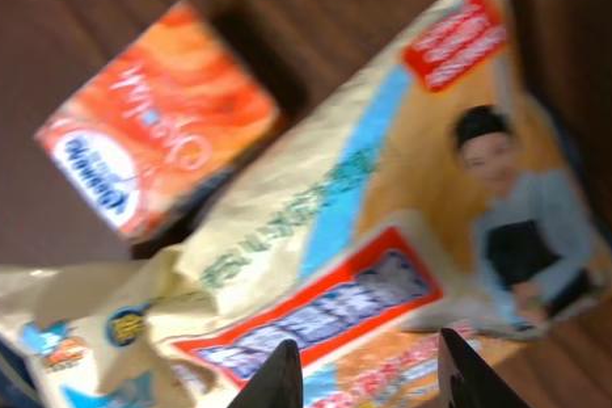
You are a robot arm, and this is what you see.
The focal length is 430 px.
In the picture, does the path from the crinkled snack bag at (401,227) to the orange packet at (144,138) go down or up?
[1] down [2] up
2
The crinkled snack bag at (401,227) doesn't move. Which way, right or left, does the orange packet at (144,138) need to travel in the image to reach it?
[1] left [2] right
2
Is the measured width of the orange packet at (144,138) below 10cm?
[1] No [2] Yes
2
